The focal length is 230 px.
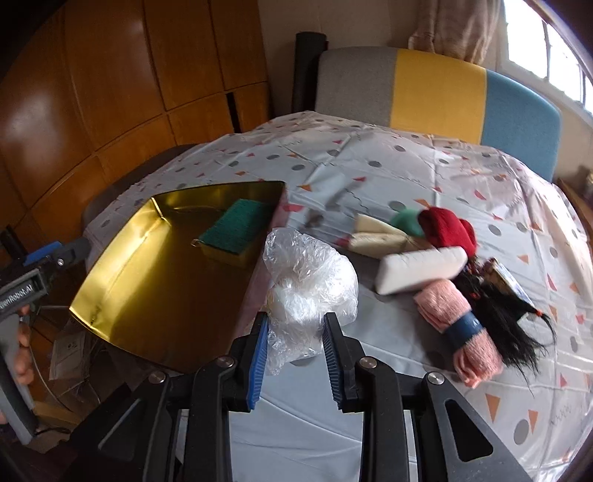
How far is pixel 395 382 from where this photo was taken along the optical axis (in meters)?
0.07

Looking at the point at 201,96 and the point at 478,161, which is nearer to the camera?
the point at 478,161

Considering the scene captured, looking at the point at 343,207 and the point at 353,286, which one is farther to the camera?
the point at 343,207

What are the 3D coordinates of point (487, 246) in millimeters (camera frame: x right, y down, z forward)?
(310, -21, 270)

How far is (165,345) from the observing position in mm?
216

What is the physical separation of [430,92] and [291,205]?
78.6cm

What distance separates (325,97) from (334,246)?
921mm

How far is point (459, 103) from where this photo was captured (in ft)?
1.73

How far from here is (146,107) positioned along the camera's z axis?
0.69 m

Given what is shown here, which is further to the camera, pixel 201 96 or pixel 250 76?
pixel 250 76

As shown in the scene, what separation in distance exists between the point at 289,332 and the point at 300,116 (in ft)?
2.98

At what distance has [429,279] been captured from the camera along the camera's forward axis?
20.9 cm

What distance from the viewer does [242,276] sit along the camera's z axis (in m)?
0.27

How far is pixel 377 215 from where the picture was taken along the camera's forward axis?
1.087 feet

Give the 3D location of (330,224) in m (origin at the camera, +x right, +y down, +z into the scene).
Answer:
(0.050, -0.048, 0.318)

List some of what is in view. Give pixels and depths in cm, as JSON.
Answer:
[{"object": "rolled pink cloth", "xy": [455, 326], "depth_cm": 17.3}, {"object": "white foam block", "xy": [418, 270], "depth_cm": 19.8}]

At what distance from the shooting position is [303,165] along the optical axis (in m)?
0.46

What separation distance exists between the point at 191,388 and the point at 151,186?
64.9 centimetres
